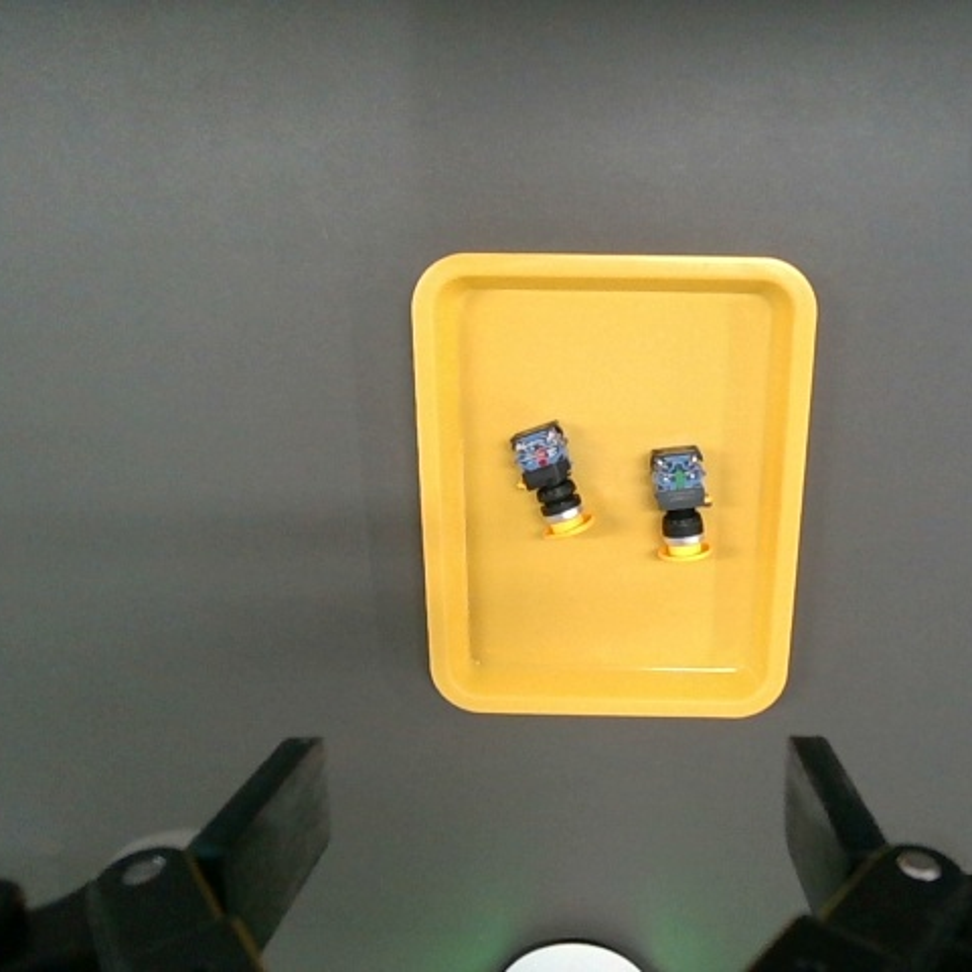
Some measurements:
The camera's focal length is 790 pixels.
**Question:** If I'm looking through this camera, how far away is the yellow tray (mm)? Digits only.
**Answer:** 546

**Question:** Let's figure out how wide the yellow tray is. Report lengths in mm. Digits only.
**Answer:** 264

